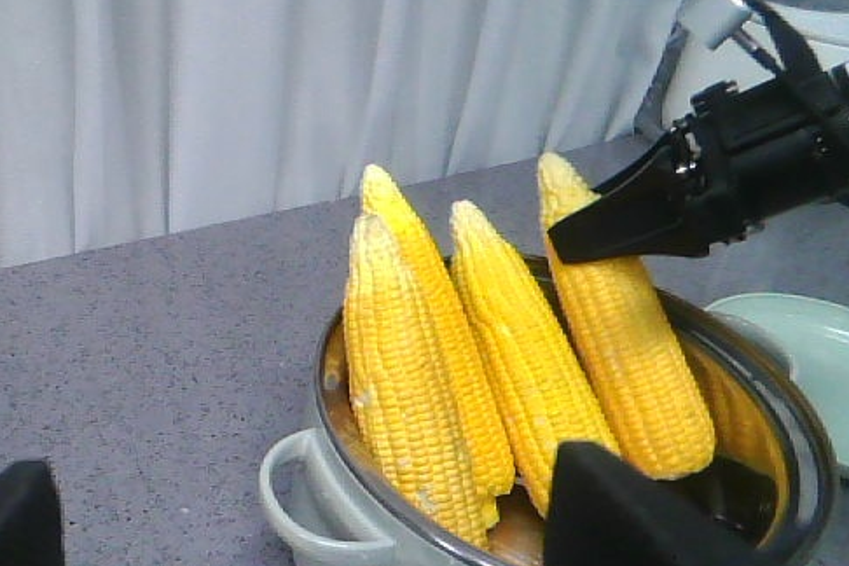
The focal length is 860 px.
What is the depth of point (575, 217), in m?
0.445
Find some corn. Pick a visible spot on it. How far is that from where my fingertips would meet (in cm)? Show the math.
Where the fingertips would meet: pixel (304, 508), depth ≈ 12.0 cm
Corn: pixel (549, 406), depth ≈ 44.7 cm
Ahead = object depth − fingertip depth = 44.7 − 12.0 = 32.7 cm
Right of the fingertips ≈ 12.7 cm
Down from the fingertips ≈ 2.8 cm
Total distance = √(ahead² + right² + down²) = √(32.7² + 12.7² + 2.8²) = 35.2 cm
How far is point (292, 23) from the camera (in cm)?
71.9
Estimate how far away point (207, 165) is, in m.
0.746
